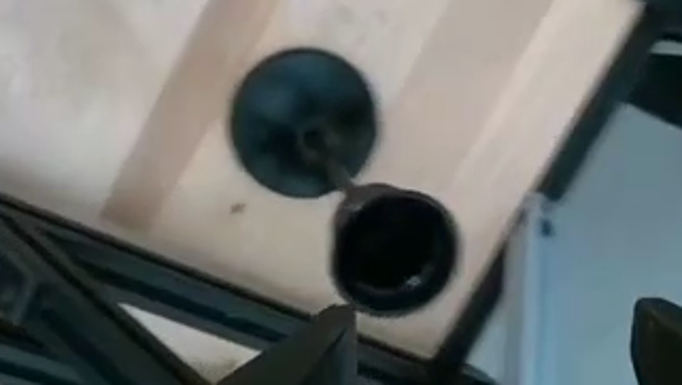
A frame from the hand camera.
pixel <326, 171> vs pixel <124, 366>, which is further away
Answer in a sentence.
It would be pixel <326, 171>.

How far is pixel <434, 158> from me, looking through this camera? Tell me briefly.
Approximately 342 millimeters.

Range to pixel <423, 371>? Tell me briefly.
Maybe 370 millimeters.

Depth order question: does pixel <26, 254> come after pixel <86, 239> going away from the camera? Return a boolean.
False

